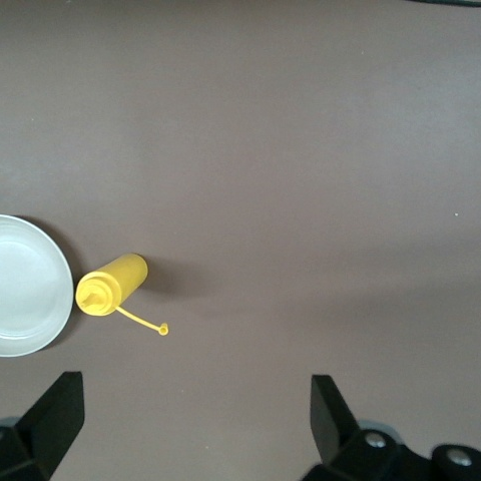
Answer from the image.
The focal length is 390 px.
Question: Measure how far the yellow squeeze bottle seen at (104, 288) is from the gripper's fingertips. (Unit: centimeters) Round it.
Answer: 26

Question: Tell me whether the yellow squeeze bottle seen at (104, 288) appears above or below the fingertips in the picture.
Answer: above

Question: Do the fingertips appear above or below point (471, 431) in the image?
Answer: above

